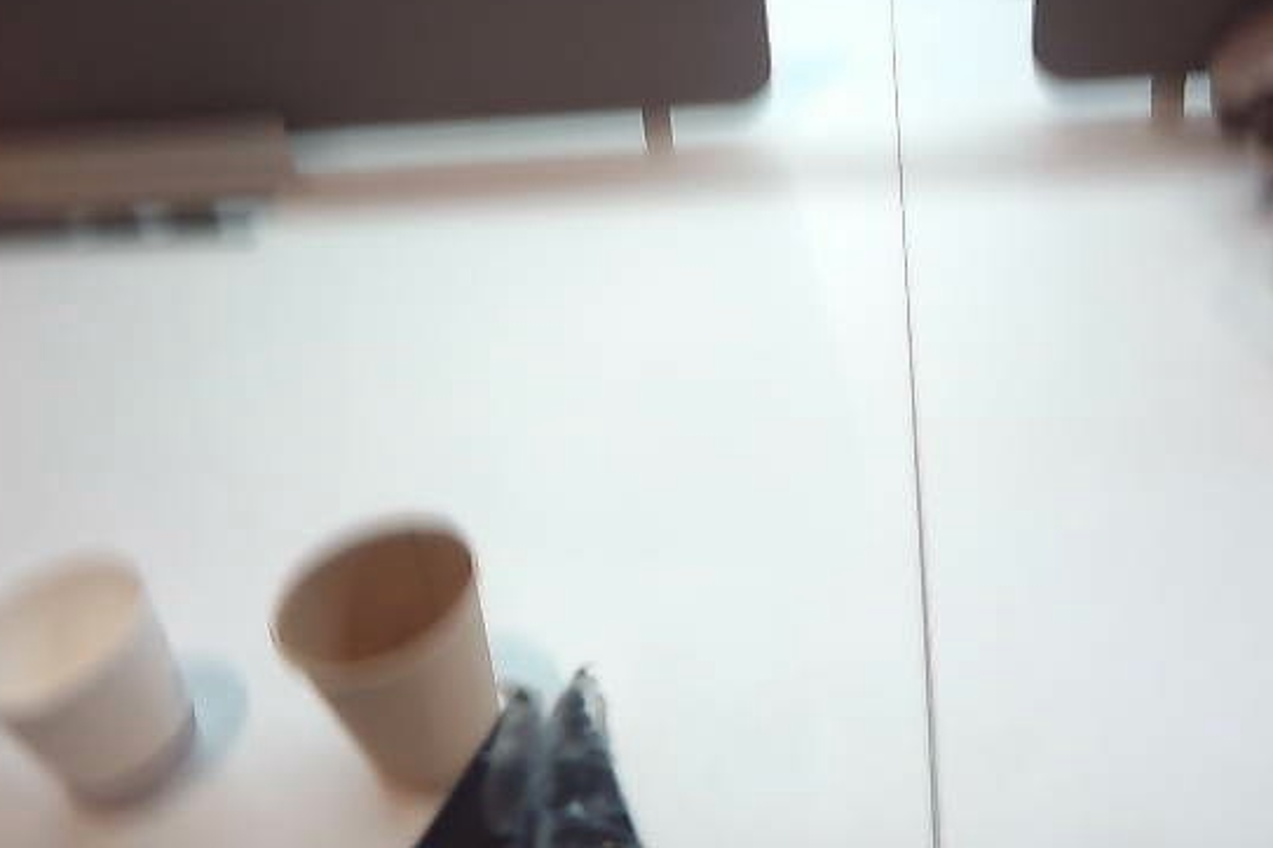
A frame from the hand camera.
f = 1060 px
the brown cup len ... 0.096 m
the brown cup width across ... 0.066 m
